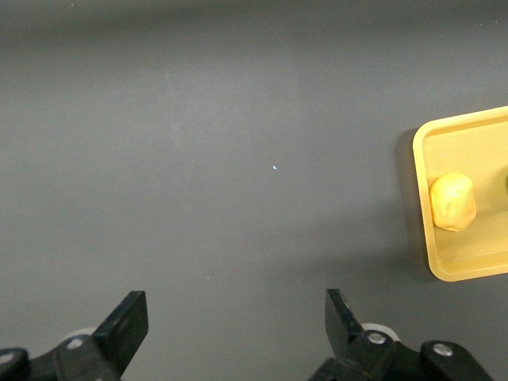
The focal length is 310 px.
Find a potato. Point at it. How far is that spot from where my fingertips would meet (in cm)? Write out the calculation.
Where the fingertips would meet: pixel (237, 310), depth ~ 16.4 cm
Potato: pixel (452, 202), depth ~ 46.0 cm
Forward = object depth - fingertip depth = 46.0 - 16.4 = 29.6 cm
Right of the fingertips ~ 30.7 cm
Down from the fingertips ~ -5.0 cm
Total distance = sqrt(forward**2 + right**2 + down**2) = sqrt(29.6**2 + 30.7**2 + (-5.0)**2) = 42.9 cm
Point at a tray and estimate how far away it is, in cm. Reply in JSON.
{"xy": [467, 274], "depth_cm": 49.7}
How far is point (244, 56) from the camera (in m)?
0.501
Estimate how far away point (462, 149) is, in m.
0.500
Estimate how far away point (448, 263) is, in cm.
51.5
